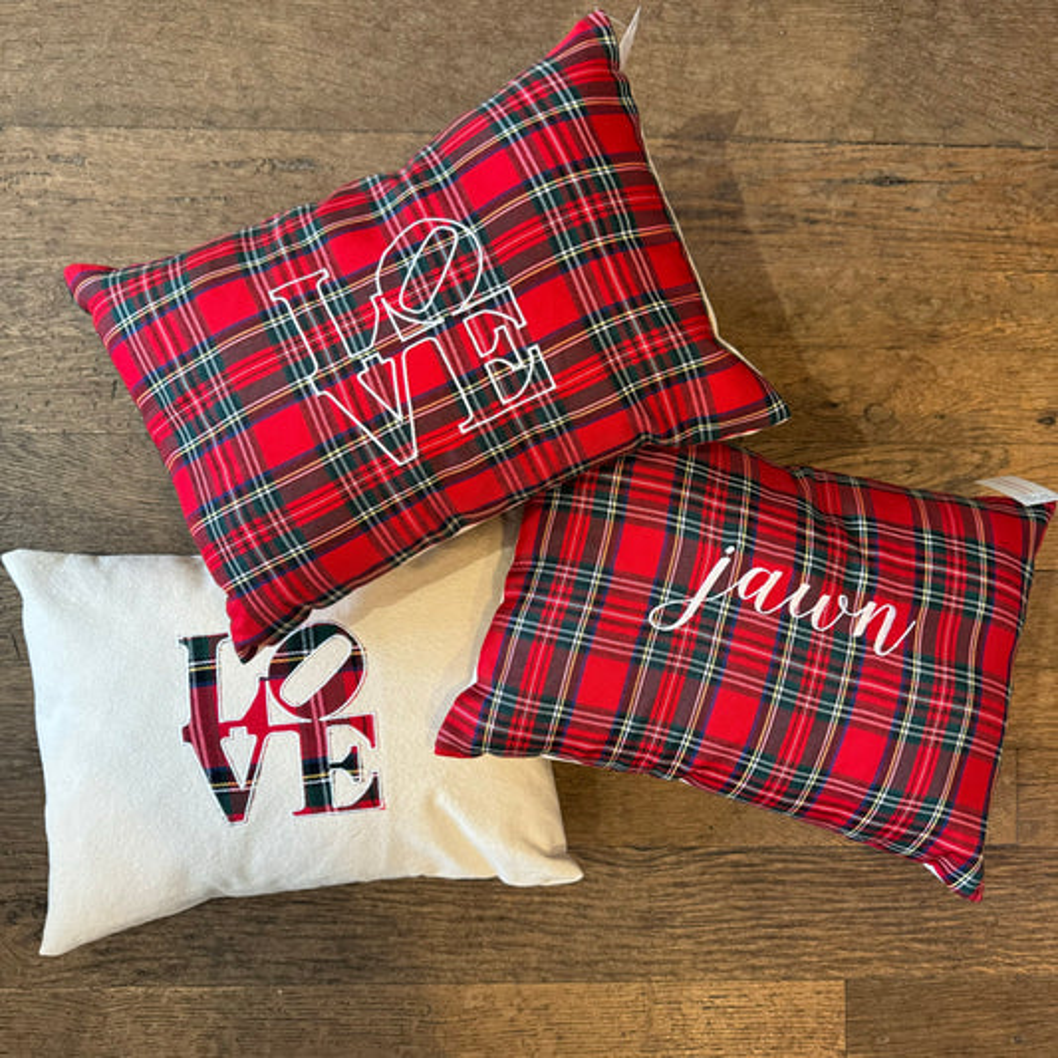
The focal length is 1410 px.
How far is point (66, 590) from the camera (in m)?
1.098
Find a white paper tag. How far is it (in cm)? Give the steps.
Location: (628, 38)
Edges: (620, 66), (638, 8)
Size in pixels = √((638 − 620)² + (66 − 8)²) = 61 px
Physical size ≈ 4.6 cm
Distance = focal length × physical size ÷ size in pixels = 1410 × 4.6 ÷ 61 = 106.3 cm
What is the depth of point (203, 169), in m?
1.204
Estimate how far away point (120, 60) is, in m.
1.202
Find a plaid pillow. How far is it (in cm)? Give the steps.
Location: (423, 342)
Edges: (173, 473), (673, 223)
Size in pixels = √((673 − 173)² + (473 − 223)²) = 559 px
Physical size ≈ 39.7 cm
Distance = focal length × physical size ÷ size in pixels = 1410 × 39.7 ÷ 559 = 100.1 cm
